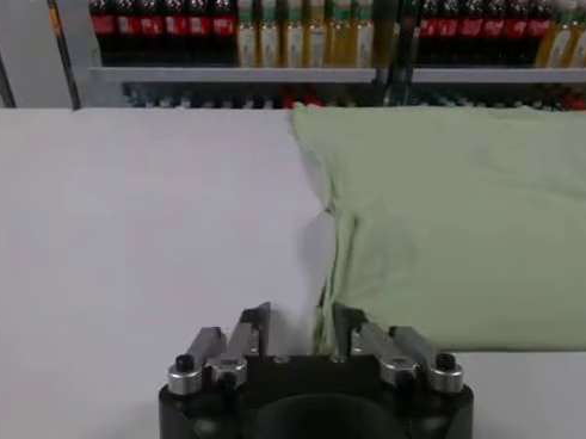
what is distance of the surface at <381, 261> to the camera The depth is 30.8 centimetres.
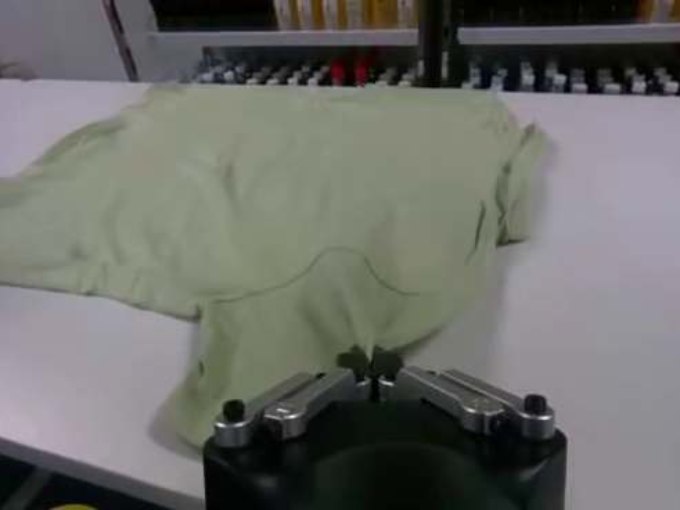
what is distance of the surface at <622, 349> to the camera The depth is 28.8 centimetres.
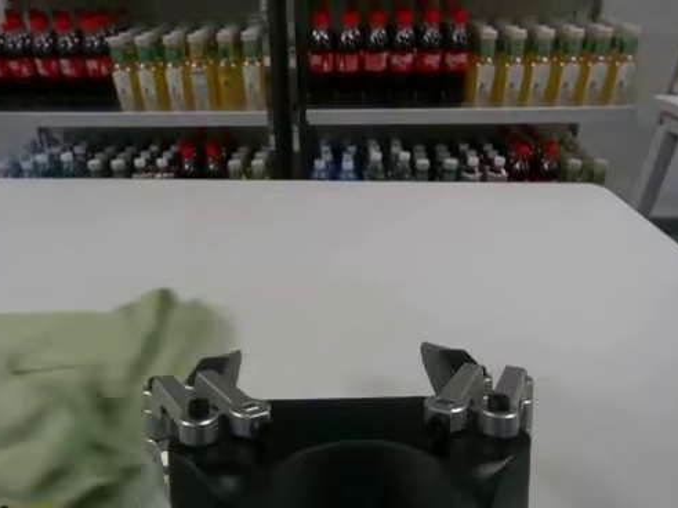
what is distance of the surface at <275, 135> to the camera The depth is 121.6 centimetres.
